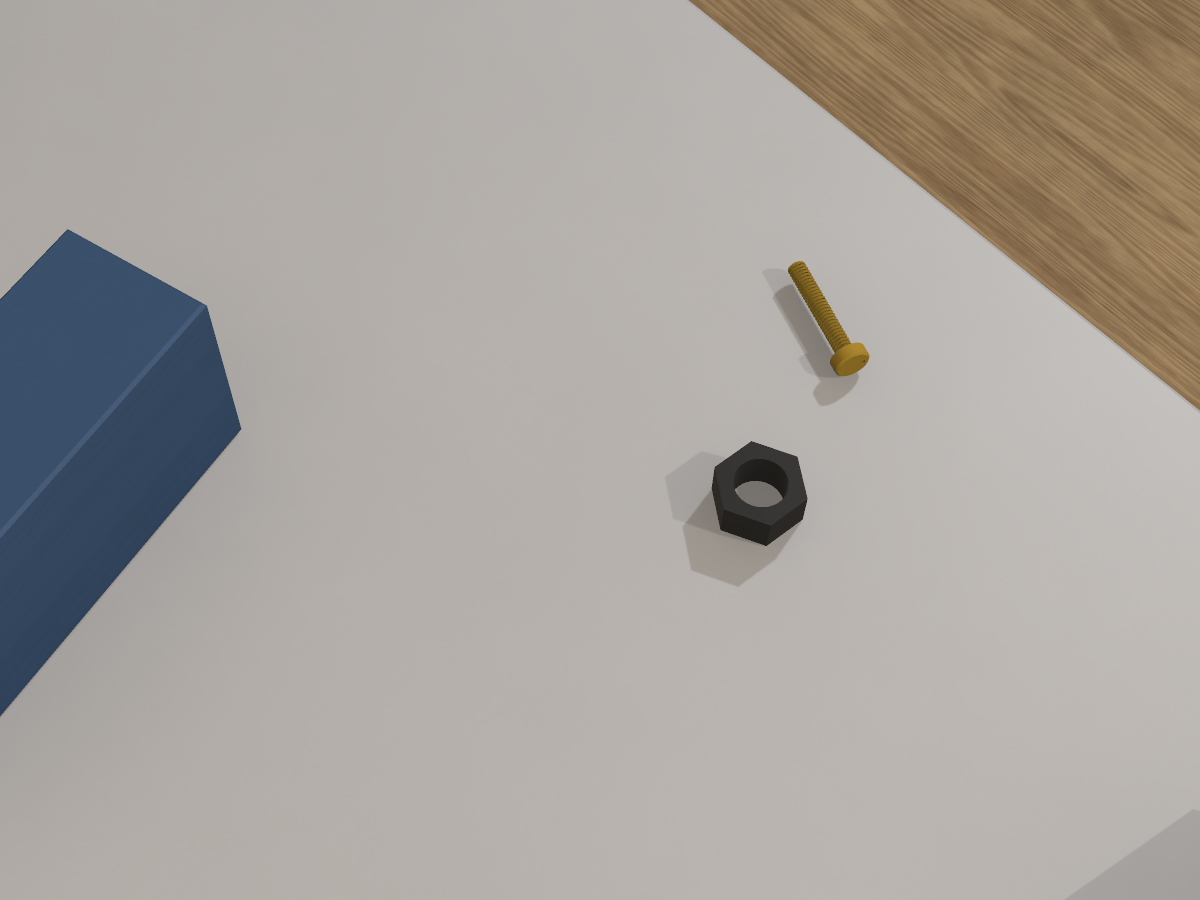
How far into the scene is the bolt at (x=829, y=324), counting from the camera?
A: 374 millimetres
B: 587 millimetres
A
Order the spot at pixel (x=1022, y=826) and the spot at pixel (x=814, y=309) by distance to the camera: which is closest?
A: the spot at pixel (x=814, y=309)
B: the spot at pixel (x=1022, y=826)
B
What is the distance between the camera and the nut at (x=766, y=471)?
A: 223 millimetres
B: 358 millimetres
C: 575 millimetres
B
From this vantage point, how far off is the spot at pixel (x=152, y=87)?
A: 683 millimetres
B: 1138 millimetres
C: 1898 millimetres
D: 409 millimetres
D
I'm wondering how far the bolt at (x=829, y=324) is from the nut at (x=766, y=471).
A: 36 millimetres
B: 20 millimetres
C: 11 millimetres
A
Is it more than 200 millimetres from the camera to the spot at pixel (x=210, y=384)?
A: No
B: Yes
B
